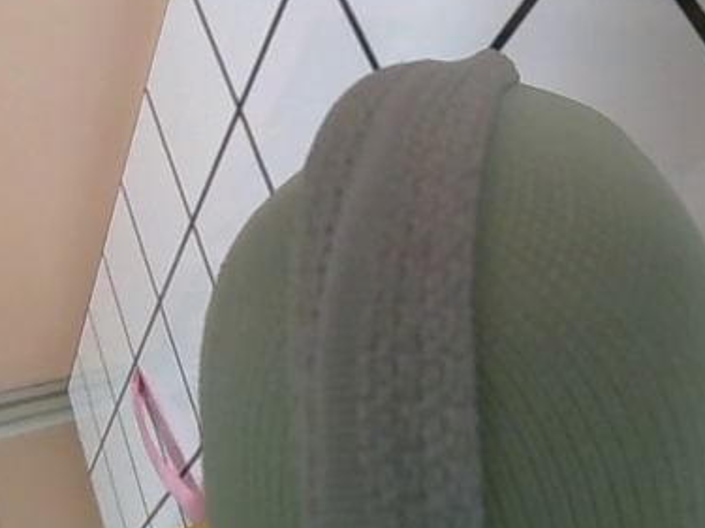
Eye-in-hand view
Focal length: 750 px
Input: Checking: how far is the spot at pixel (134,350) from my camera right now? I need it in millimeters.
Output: 589 millimeters.
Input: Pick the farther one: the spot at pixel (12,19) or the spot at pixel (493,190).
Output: The spot at pixel (12,19).
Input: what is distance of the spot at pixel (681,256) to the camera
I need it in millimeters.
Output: 64 millimeters.
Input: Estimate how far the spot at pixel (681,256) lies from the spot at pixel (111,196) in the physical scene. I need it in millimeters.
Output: 561 millimeters.
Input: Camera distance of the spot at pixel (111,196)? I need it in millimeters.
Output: 582 millimeters.
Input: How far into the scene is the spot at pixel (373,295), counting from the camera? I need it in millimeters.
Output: 61 millimeters.
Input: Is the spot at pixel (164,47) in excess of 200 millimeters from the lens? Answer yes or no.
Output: Yes.
